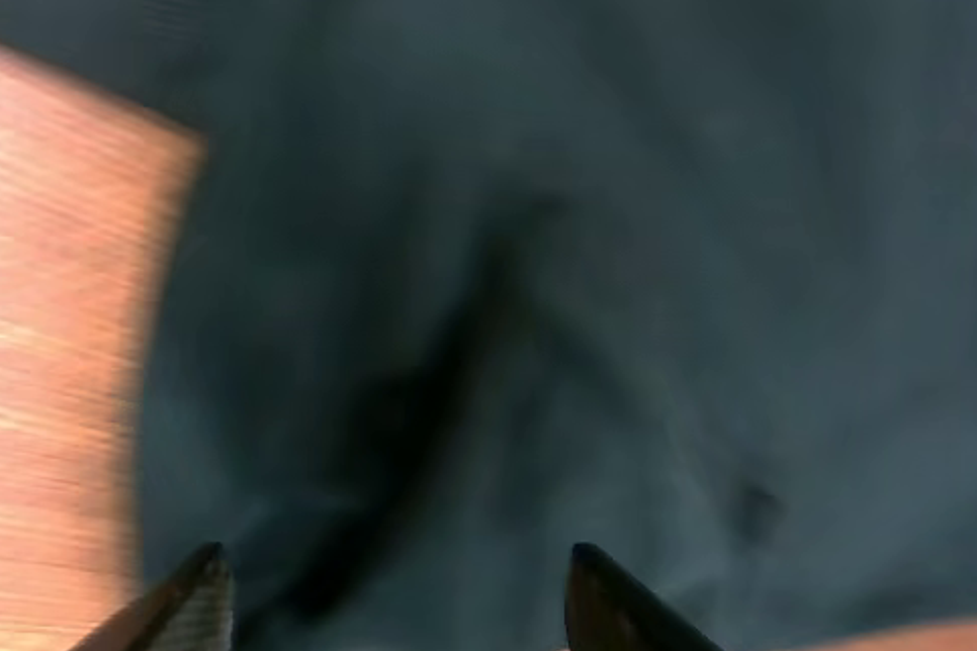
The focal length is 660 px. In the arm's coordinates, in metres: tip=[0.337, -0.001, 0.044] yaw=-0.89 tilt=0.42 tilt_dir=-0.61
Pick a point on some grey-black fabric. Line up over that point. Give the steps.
Grey-black fabric: at (607, 294)
Spot straight below the gripper: (295, 414)
Offset right in the picture ≈ 0.083 m
Offset up in the picture ≈ 0.019 m
Picture right, in the arm's axes = (cos(yaw), sin(yaw)) = (cos(-0.89), sin(-0.89)) = (0.629, -0.777)
Picture up, in the arm's axes = (-sin(yaw), cos(yaw)) = (0.777, 0.629)
Move = offset right × picture right + offset up × picture up = 0.083 × (0.629, -0.777) + 0.019 × (0.777, 0.629) = (0.067, -0.053) m
Goal = tip + move = (0.337, -0.001) + (0.067, -0.053) = (0.404, -0.054) m
Length of the move = √(0.067² + (-0.053)²) = 0.085 m
Lined up to begin with (within 0.02 m)? 0.085 ≥ 0.02, so no
